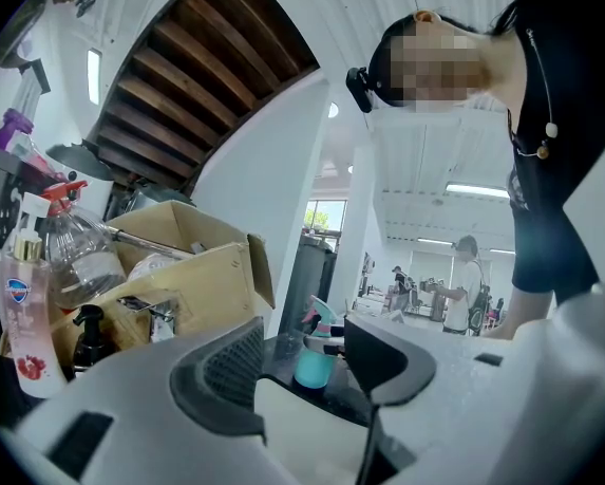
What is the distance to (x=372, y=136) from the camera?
1602 mm

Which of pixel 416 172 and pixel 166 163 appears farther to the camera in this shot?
pixel 416 172

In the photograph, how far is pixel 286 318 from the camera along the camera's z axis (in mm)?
1030

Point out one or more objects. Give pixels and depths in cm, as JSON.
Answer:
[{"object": "bottle", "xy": [315, 359], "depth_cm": 29.0}]

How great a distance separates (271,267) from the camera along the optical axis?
86.6cm

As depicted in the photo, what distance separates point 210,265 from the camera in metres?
0.268

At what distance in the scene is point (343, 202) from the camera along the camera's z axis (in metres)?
3.689

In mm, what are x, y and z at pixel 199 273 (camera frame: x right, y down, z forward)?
(-186, 56, 254)

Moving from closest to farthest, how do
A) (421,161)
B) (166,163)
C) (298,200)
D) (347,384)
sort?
(347,384) < (298,200) < (166,163) < (421,161)

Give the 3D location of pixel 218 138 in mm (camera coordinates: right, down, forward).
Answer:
(-896, -1103, 1396)

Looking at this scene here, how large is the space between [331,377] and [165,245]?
1.998 ft

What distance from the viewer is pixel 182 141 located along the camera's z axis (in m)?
1.255

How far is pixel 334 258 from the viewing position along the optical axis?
1618mm

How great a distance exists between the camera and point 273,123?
4.149 ft

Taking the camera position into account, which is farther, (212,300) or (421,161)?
(421,161)

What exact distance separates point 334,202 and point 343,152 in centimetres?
144.2

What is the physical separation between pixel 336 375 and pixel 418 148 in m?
2.579

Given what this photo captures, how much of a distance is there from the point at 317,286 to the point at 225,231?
1.095 meters
